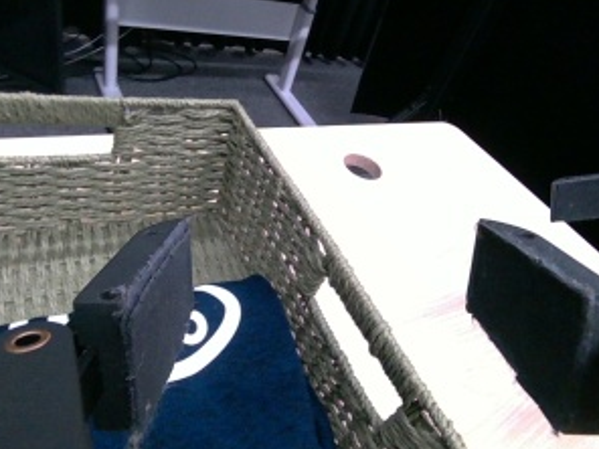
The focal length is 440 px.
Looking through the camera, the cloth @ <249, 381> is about 24.8 cm away.
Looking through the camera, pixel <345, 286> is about 23.2 cm away.
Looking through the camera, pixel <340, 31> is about 247.7 cm away.
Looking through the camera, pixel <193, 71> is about 200.5 cm away.
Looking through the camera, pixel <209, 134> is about 33.2 cm away.
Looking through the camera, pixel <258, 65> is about 222.7 cm away.
